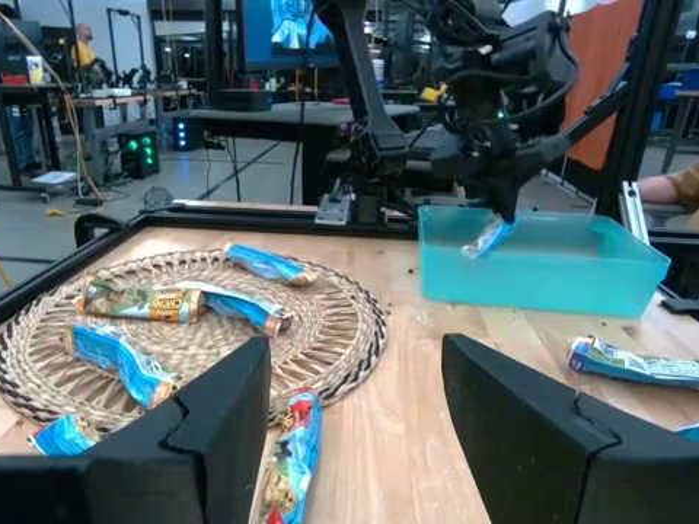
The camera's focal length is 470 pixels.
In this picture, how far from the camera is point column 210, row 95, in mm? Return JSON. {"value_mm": 1291}
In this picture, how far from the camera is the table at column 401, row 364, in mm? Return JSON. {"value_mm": 429}
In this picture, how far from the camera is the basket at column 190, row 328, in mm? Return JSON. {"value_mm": 444}
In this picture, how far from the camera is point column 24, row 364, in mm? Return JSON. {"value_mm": 377}
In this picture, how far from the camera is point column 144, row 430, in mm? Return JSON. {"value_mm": 61}
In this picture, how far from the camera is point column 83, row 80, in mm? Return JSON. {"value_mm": 3829}
